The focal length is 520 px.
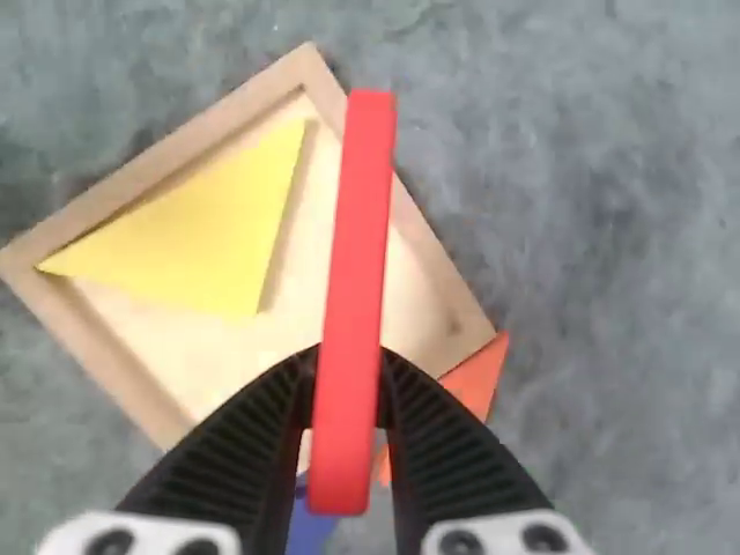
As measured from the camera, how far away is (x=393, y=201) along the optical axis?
0.182m

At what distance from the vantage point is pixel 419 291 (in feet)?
0.635

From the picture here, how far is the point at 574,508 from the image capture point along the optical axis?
0.762 ft

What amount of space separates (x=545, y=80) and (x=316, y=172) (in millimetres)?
90

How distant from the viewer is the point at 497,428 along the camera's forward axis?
218mm

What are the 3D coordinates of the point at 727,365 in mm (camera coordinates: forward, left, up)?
(231, -160, -42)

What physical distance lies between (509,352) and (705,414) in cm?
10.1

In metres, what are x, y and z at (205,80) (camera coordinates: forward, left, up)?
(0.172, 0.052, 0.062)

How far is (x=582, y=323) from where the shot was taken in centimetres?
21.5

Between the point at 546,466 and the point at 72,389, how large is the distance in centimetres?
18.9

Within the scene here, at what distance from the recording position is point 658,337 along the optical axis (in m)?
0.222

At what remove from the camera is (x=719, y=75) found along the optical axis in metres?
0.202

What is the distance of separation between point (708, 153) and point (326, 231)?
154 mm

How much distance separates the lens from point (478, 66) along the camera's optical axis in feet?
0.609

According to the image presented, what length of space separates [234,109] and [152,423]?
11.5 cm

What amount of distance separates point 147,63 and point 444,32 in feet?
0.324

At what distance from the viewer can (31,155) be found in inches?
6.61

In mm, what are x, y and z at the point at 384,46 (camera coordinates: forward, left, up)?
(179, -7, 76)

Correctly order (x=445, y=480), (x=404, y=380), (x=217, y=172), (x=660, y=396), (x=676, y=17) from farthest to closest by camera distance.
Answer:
(x=660, y=396)
(x=676, y=17)
(x=217, y=172)
(x=404, y=380)
(x=445, y=480)

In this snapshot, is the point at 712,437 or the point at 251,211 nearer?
the point at 251,211

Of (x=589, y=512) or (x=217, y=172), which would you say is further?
(x=589, y=512)

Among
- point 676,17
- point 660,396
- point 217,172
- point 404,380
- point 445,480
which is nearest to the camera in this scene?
point 445,480

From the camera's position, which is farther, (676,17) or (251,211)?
(676,17)
